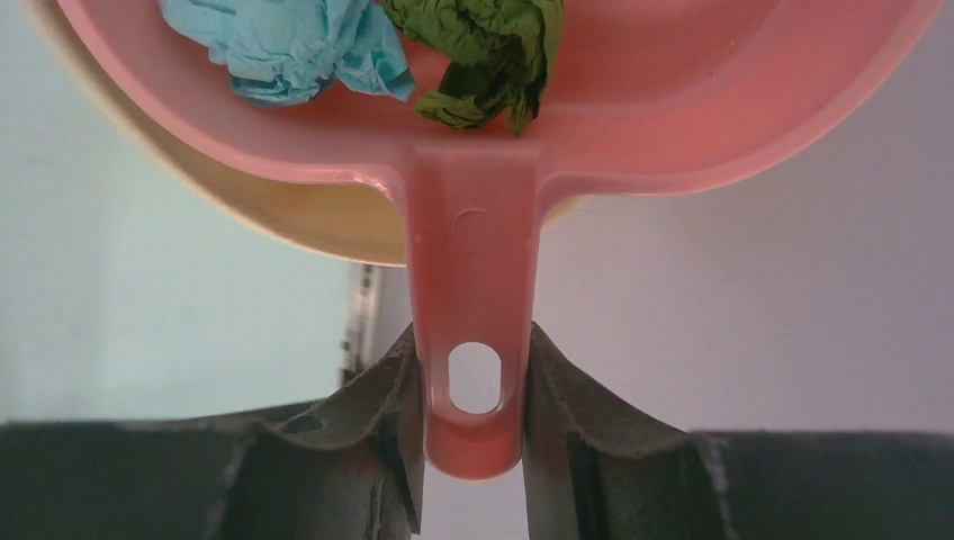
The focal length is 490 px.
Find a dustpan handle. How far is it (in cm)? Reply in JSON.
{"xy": [471, 213], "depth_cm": 9.6}
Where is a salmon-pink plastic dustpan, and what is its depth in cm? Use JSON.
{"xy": [703, 84], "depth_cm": 10.0}
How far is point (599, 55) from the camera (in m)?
0.102
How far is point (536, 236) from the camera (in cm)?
9.8
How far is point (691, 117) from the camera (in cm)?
9.7
